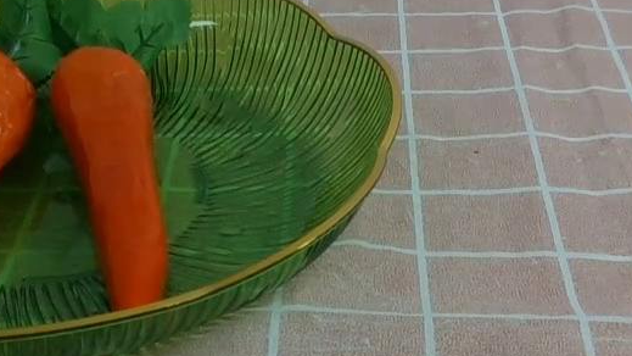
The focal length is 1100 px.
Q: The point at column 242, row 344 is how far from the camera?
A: 13.6 in
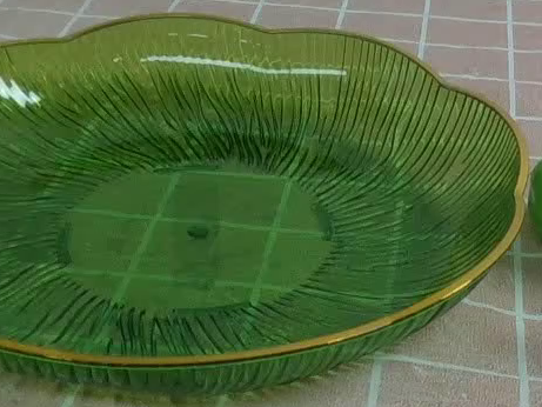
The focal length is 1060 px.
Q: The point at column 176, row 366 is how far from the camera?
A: 12.1 in
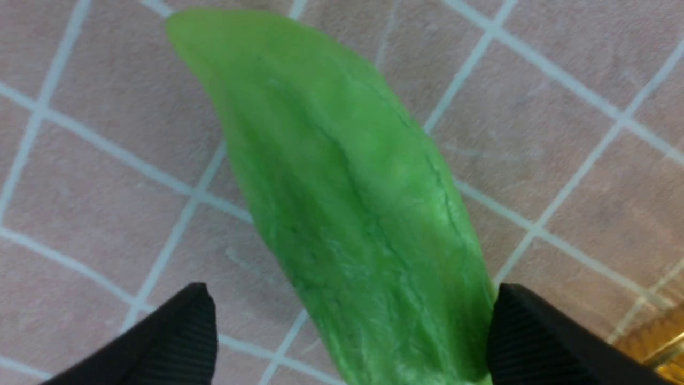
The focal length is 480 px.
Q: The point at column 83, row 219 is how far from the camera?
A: 5.6 in
